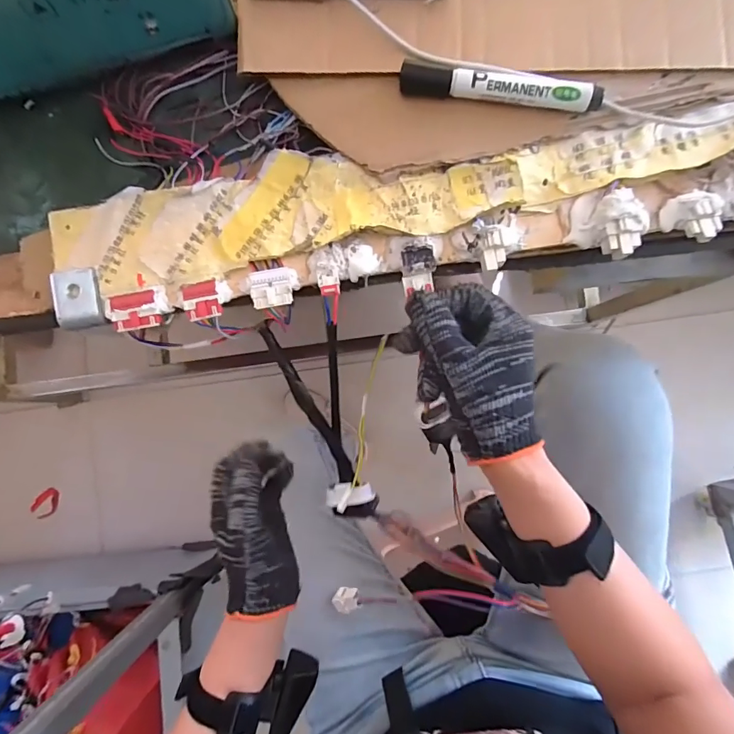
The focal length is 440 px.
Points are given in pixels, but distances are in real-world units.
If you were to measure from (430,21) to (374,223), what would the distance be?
0.149m

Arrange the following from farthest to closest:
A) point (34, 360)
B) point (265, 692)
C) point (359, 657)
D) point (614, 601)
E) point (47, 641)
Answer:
point (34, 360)
point (47, 641)
point (359, 657)
point (265, 692)
point (614, 601)

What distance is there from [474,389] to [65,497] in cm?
114.0

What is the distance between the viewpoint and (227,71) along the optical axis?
1.085ft

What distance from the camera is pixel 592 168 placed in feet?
0.973

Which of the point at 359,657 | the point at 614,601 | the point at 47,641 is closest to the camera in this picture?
the point at 614,601

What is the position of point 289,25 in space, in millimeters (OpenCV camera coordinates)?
(-54, -240, 306)

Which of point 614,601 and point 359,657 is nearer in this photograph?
point 614,601

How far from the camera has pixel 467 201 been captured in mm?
296

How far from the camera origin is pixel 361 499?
369 mm

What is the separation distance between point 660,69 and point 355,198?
0.738 ft

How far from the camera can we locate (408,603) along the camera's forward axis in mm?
527

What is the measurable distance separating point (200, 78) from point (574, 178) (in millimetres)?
284

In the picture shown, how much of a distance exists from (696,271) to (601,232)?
0.304m

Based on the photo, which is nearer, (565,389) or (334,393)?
(334,393)

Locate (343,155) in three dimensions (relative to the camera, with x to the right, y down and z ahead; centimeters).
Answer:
(-1.6, -14.5, 29.9)

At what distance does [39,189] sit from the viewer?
0.327 m

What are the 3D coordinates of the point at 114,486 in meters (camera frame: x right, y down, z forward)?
(-0.600, 0.285, 1.038)

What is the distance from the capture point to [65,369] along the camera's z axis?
3.733 ft

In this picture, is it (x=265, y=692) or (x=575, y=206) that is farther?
(x=265, y=692)

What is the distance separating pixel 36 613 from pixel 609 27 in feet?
3.270

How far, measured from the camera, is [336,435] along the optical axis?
0.364 meters

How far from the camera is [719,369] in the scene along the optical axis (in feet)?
3.782
